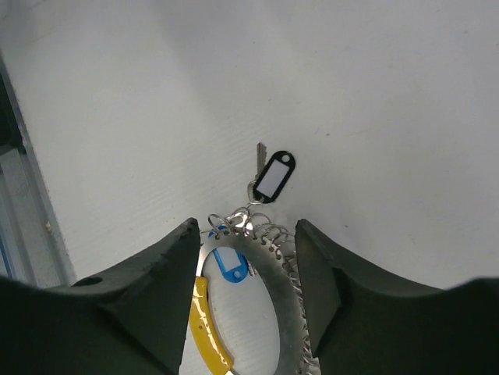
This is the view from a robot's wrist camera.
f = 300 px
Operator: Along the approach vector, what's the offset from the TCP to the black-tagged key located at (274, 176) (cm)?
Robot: 8.9 cm
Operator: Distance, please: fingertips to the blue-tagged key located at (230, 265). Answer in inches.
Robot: 4.3 in
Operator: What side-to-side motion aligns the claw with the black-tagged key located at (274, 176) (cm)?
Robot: Right: 2.1 cm
